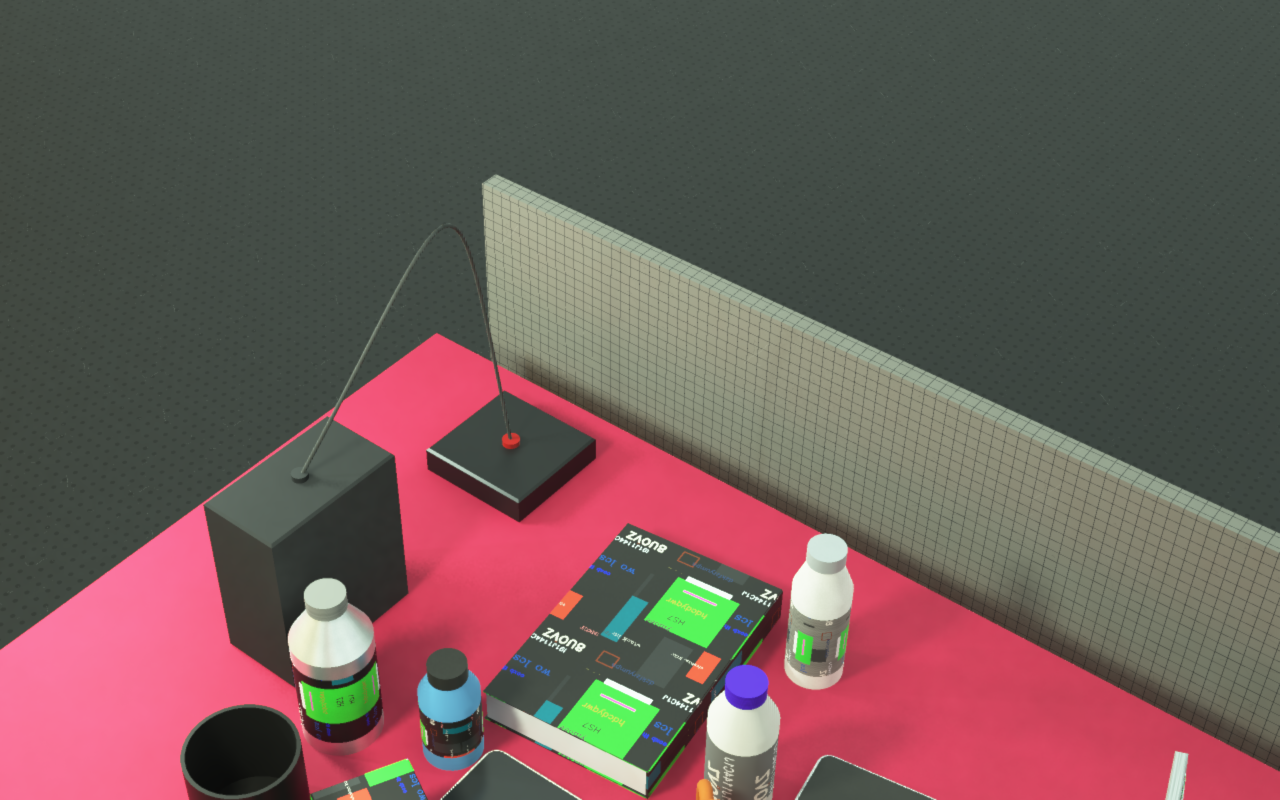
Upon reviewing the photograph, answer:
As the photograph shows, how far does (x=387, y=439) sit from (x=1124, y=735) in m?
0.68

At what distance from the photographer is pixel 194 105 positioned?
3.42 meters

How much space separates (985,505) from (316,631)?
583mm

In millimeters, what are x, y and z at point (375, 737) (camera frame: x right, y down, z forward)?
(-201, 256, 1378)

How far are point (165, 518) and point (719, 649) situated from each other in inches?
54.54

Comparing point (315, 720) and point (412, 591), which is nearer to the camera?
point (315, 720)

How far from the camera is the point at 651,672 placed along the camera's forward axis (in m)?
1.39

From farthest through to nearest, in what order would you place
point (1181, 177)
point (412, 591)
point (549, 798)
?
1. point (1181, 177)
2. point (412, 591)
3. point (549, 798)

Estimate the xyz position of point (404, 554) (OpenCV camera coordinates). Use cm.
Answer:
(-19.0, 12.4, 146.3)

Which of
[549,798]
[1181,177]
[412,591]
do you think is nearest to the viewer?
[549,798]

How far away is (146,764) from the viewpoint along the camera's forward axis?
135.9 centimetres

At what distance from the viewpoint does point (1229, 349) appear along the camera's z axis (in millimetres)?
2914

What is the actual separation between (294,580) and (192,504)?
1311 millimetres

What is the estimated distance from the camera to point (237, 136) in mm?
3342

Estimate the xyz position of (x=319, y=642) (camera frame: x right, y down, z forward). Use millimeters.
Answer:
(-229, 174, 1300)

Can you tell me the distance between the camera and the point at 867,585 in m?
1.51

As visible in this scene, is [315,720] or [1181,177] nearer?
[315,720]

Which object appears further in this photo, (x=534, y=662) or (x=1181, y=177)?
(x=1181, y=177)

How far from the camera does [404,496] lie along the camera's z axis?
1.58 m

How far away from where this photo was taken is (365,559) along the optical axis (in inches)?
55.90

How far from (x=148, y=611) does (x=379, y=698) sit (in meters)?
0.24

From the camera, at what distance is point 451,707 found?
1.32m

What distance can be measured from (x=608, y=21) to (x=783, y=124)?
1.659 feet
